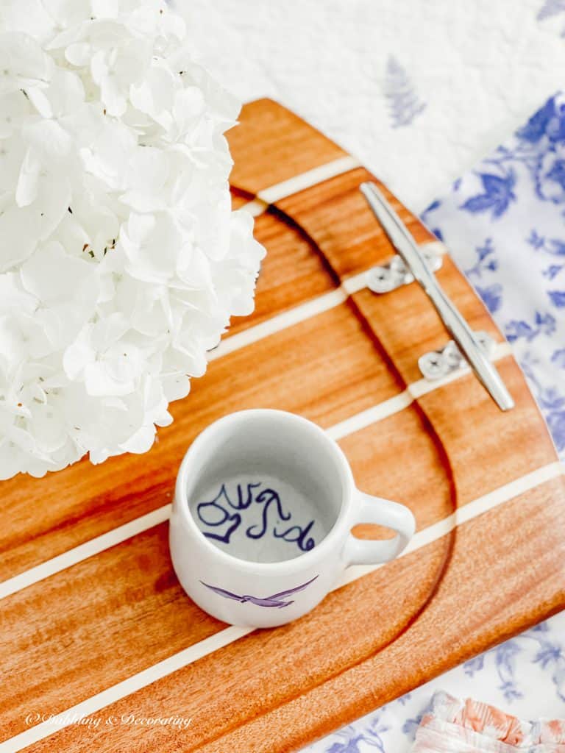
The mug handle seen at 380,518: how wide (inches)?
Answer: 1.3 in
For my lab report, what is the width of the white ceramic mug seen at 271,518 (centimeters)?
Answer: 10.1 cm
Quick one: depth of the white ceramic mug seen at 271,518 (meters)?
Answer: 0.691 m
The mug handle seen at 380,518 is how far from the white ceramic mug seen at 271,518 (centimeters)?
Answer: 6.3 cm
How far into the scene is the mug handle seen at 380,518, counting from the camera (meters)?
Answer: 0.653 m
